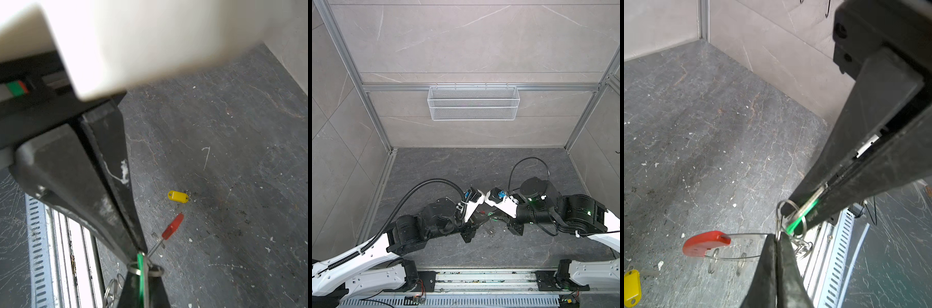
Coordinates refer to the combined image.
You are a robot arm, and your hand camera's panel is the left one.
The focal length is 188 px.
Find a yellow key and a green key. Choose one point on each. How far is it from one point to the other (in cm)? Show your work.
Yellow key: at (178, 196), depth ≈ 44.4 cm
Green key: at (141, 285), depth ≈ 7.5 cm
Difference across the image ≈ 8.2 cm
Depth difference = 44.4 − 7.5 = 36.9 cm
Distance = √(difference across the image² + depth difference²) = √(8.2² + 36.9²) = 37.8 cm
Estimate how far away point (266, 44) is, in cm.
69.2
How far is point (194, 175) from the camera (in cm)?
47.1
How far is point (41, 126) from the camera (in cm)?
6.7
